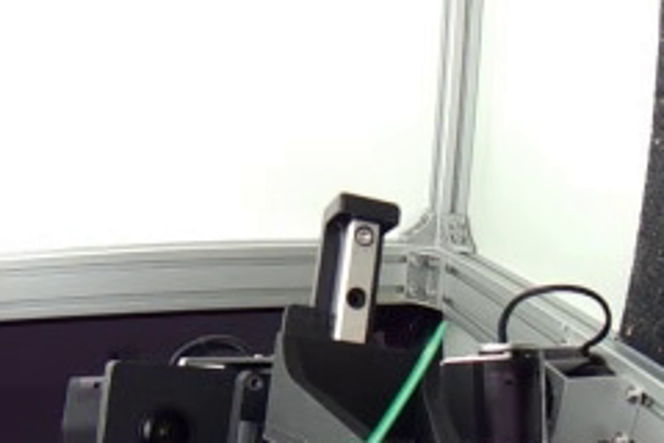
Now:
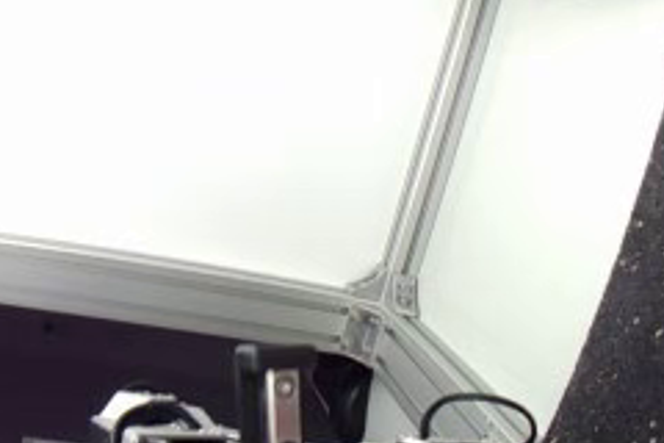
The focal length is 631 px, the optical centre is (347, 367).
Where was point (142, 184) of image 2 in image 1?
[181, 175]
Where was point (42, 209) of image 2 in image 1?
[89, 218]
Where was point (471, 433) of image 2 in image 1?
[549, 334]
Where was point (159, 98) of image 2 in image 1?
[180, 90]
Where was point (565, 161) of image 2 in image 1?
[582, 64]
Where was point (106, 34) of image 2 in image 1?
[116, 41]
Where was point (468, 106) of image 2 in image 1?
[479, 39]
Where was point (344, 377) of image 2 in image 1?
[416, 329]
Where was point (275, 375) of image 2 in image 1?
[356, 225]
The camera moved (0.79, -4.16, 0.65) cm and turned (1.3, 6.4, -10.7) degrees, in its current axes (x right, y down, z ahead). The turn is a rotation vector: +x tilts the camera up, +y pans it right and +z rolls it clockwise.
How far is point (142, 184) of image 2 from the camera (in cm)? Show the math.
Match in image 1: (181, 175)
Lens distortion: too large to triangulate
Estimated depth ≈ 70.2 cm
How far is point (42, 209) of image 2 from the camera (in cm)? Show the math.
Match in image 1: (89, 218)
Lens distortion: too large to triangulate
Estimated depth ≈ 67.8 cm
